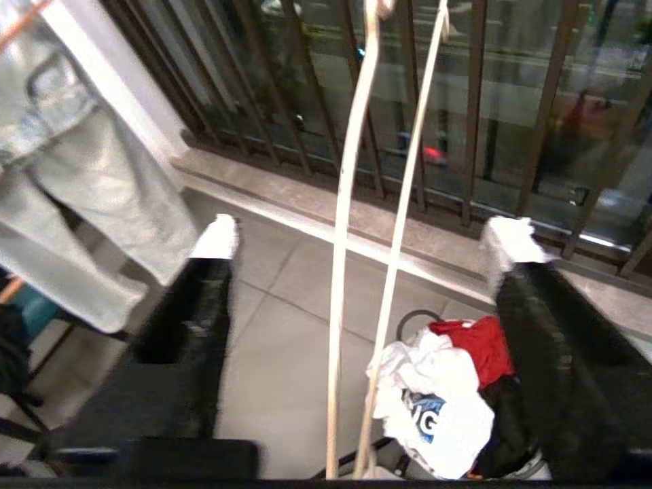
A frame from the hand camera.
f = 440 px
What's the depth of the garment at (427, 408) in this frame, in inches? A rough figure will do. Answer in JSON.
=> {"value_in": 37}
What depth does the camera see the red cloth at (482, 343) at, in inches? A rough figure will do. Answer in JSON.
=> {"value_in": 39}
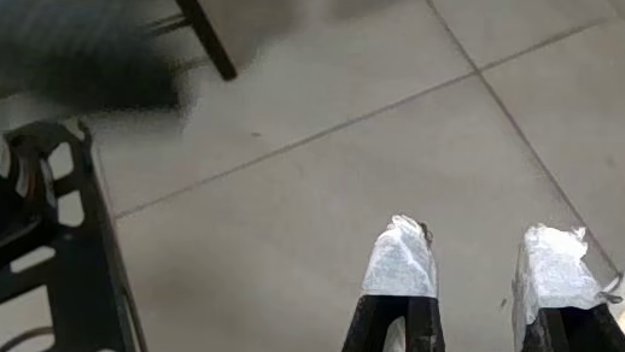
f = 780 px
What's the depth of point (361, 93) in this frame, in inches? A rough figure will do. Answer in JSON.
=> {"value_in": 50}
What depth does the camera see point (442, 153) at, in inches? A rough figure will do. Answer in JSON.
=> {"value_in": 45}
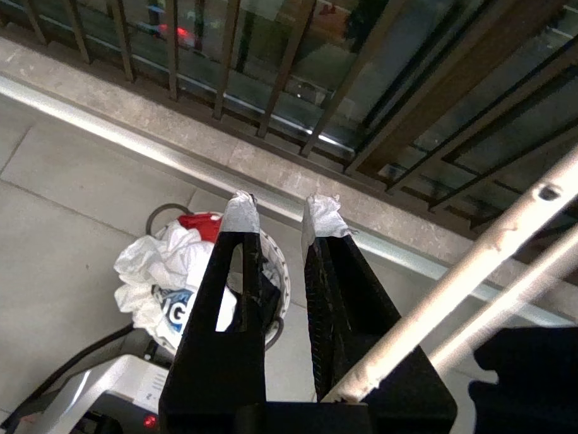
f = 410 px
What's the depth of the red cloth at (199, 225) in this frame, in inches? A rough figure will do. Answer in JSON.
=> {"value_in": 39}
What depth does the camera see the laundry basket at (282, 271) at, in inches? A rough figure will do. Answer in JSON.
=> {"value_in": 40}
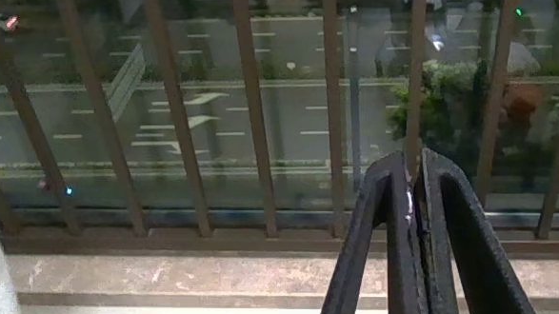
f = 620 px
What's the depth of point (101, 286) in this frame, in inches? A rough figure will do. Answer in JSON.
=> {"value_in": 47}
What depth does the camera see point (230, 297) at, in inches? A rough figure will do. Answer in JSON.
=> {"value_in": 46}
